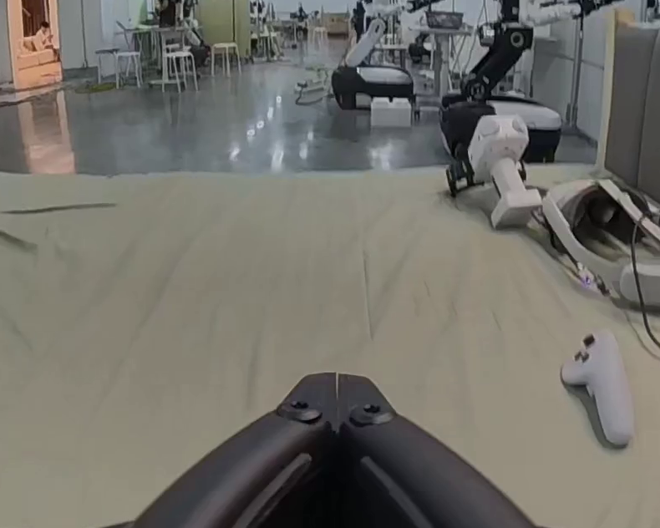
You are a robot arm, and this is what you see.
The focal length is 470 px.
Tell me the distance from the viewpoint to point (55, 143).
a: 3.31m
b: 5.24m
a
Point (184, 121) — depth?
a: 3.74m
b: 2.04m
a
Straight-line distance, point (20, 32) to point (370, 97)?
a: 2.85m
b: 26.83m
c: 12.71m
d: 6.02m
d
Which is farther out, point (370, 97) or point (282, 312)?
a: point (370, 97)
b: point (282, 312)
a
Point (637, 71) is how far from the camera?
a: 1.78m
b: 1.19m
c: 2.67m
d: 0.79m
d
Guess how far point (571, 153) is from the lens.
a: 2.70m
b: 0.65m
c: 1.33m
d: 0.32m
a
